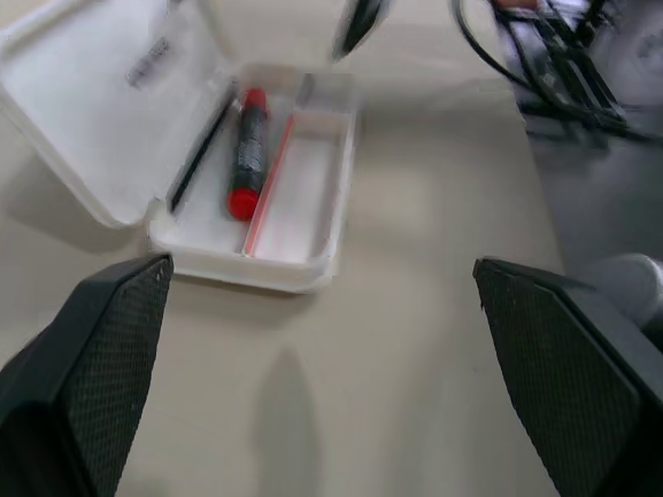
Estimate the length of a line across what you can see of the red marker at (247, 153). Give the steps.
True span ≈ 1.9 cm
Edges: (235, 152), (268, 157)
Span in the image = sqrt((268 - 235)^2 + (157 - 152)^2) = 33 px
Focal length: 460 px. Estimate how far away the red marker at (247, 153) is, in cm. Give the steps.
Depth = focal length * true span / span in the image = 460 * 1.9 / 33 = 26.5 cm
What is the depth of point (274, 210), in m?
0.240
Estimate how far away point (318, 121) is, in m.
0.283
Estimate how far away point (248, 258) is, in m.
0.189
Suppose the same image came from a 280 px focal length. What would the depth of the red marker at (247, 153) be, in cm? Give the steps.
Depth = focal length * true span / span in the image = 280 * 1.9 / 33 = 16.1 cm
